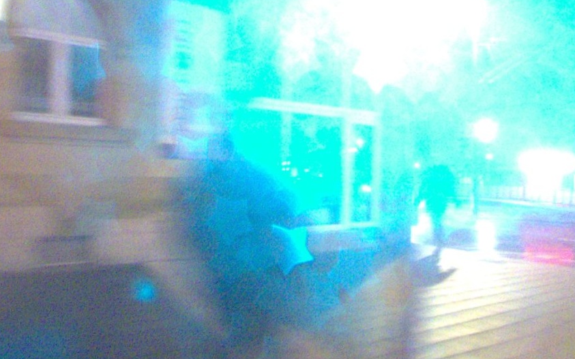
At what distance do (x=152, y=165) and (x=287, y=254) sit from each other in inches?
109

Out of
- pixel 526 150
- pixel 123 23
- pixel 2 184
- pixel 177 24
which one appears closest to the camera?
pixel 2 184

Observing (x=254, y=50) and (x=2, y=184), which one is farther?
(x=254, y=50)

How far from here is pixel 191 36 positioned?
982 centimetres

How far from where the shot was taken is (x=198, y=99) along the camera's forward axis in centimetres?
992

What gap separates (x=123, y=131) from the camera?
8895mm

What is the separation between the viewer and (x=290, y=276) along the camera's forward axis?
8.82 meters

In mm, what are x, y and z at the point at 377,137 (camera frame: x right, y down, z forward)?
(1717, -793, 13496)

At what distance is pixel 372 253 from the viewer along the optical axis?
11.9m

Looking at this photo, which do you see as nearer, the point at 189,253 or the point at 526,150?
the point at 189,253

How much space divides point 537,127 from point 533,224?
160 feet

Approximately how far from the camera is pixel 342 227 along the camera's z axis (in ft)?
41.1

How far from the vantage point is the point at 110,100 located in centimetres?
904

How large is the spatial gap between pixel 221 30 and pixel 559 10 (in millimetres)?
66715

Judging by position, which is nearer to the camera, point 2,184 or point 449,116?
point 2,184

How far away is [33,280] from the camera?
742 cm

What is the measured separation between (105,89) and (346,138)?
5.17m

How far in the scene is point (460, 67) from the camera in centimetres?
7920

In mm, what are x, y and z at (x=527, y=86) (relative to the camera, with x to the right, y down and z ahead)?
(23069, -8658, 69162)

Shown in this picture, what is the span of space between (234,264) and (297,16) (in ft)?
20.1

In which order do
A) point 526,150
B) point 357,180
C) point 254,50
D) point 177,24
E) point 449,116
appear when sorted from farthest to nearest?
1. point 449,116
2. point 526,150
3. point 357,180
4. point 254,50
5. point 177,24

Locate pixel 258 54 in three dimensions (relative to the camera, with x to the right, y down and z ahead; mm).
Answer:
(-486, -1914, 10807)

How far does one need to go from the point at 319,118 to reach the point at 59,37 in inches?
369
